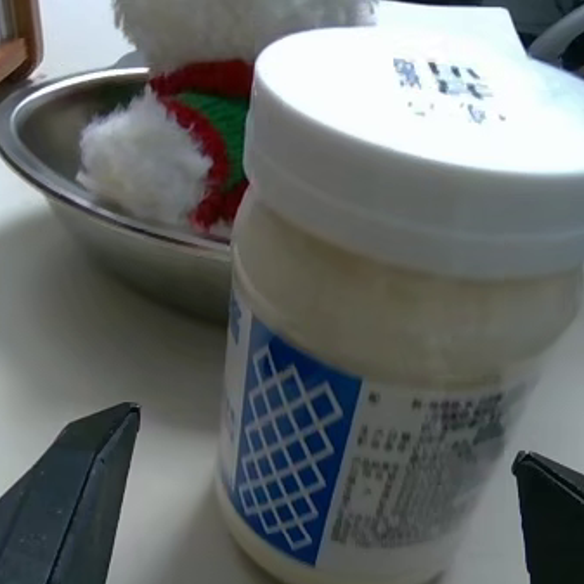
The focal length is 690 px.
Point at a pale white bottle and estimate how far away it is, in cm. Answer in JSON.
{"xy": [439, 177], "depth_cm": 8.4}
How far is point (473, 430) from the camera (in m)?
0.113
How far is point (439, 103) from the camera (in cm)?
9.7
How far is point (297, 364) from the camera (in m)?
0.108
